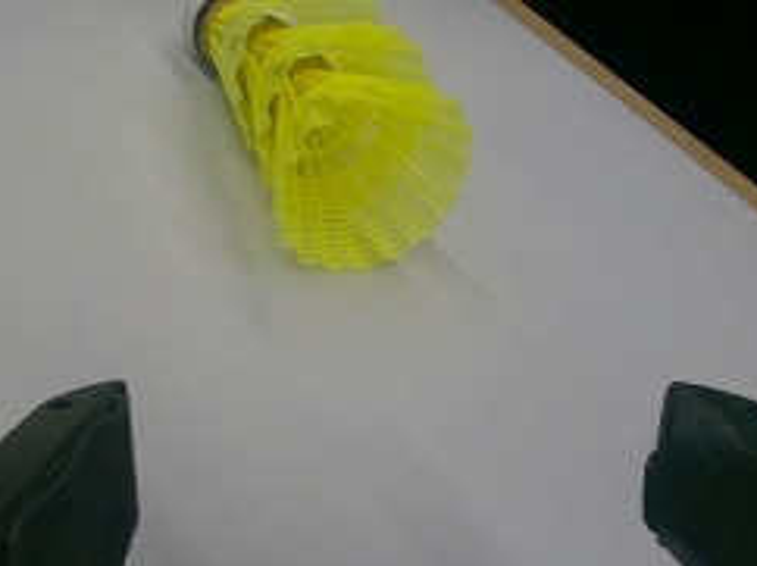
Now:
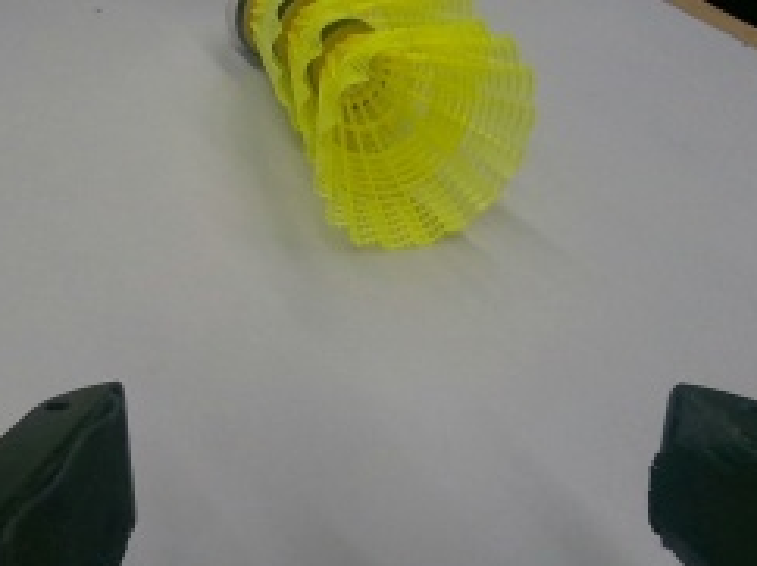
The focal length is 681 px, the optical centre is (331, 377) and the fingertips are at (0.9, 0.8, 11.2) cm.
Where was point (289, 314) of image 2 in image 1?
[241, 324]
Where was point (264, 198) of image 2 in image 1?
[217, 210]
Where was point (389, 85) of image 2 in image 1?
[340, 119]
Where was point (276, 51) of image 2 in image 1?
[239, 75]
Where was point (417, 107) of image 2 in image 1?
[363, 142]
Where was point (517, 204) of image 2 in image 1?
[443, 240]
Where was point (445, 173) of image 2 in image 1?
[384, 205]
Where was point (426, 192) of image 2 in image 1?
[366, 220]
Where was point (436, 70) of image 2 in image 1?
[385, 112]
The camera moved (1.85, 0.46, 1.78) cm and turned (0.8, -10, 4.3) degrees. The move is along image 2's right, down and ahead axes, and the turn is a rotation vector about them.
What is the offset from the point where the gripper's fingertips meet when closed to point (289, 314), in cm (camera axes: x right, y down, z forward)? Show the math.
Match in image 1: (241, 324)
Lens distortion: small
Without the rotation = (241, 324) rotated by (-0.8, 10, -4.3) degrees = (357, 336)
Disparity in x = 357 - 289 = 68 px
Pixels from centre = 357 - 331 = 26 px
Depth = (focal length · move right - pixels from centre · move ahead) / disparity = (681 · 1.85 - 26 · 1.78) / 68 = (1259.85 - 46.28) / 68 = 1213.57 / 68 = 17.8 cm
Right of the camera = (x - centre x) · depth / focal length = (289 - 331) · 17.8 / 681 = -1.1 cm
Down from the camera = (y - centre y) · depth / focal length = (314 - 377) · 17.8 / 681 = -1.6 cm
From the fingertips = (right, down, depth) - fingertips = (-1.1, -1.6, 17.8) - (0.9, 0.8, 11.2) = (-2.0, -2.4, 6.6) cm
Would the fingertips close on that exact spot? no
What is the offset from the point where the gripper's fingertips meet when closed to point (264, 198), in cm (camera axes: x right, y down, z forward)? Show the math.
Match in image 1: (217, 210)
Lens distortion: small
Without the rotation = (217, 210) rotated by (-0.8, 10, -4.3) degrees = (325, 227)
Disparity in x = 325 - 264 = 61 px
Pixels from centre = 325 - 331 = -6 px
Depth = (focal length · move right - pixels from centre · move ahead) / disparity = (681 · 1.85 - (-6) · 1.78) / 61 = (1259.85 - (-10.68)) / 61 = 1270.53 / 61 = 20.8 cm
Right of the camera = (x - centre x) · depth / focal length = (264 - 331) · 20.8 / 681 = -2.0 cm
Down from the camera = (y - centre y) · depth / focal length = (198 - 377) · 20.8 / 681 = -5.5 cm
From the fingertips = (right, down, depth) - fingertips = (-2.0, -5.5, 20.8) - (0.9, 0.8, 11.2) = (-2.9, -6.3, 9.6) cm
Would the fingertips close on that exact spot? no
